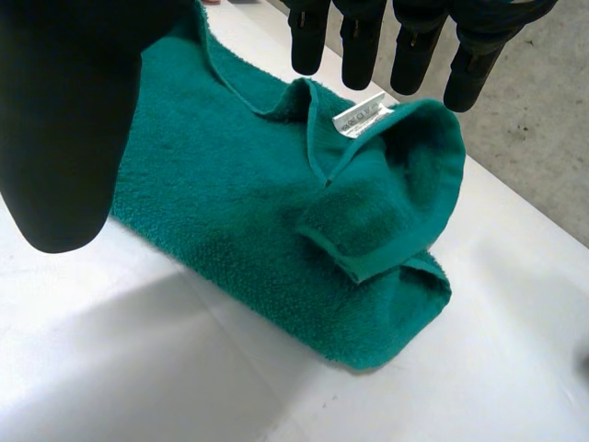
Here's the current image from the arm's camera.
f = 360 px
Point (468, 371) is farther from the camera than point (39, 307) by 6.4 cm.
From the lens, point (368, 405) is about 18.5 cm away.
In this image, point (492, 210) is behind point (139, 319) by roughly 27.0 cm.
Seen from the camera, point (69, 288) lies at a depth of 16.8 cm.
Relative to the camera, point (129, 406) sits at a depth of 15.0 cm.
